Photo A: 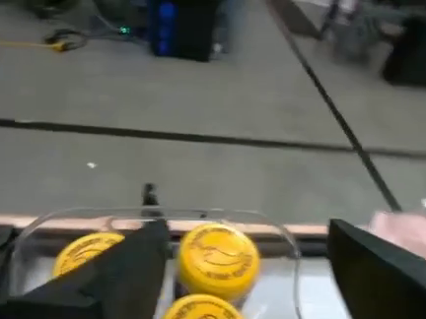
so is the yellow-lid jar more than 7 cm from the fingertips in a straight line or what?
Yes
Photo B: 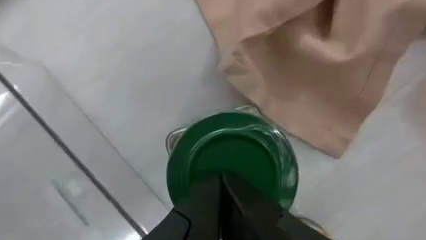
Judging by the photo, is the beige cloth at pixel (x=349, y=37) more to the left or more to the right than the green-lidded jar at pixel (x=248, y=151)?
Right
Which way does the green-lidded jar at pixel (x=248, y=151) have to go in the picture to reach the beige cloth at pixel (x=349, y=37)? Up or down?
Up
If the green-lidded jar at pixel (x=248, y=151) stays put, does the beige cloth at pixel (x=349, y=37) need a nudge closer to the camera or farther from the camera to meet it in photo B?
Closer
